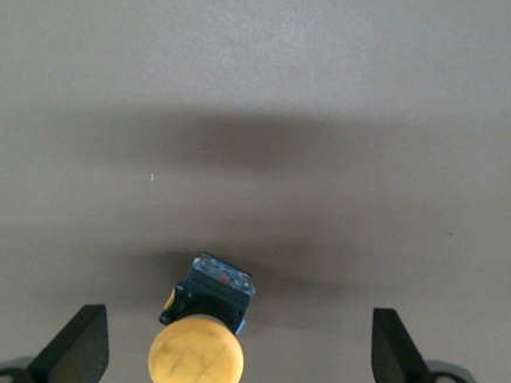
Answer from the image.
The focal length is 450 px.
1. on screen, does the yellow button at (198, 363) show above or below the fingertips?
The yellow button at (198, 363) appears below the fingertips in the picture.
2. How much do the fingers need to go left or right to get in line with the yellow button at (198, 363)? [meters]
0.020 m left or so.
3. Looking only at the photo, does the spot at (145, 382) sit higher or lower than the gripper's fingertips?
In the photo, the spot at (145, 382) appears lower than the gripper's fingertips.
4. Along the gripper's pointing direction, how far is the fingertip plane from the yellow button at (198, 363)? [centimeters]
Estimated 1.4 cm.
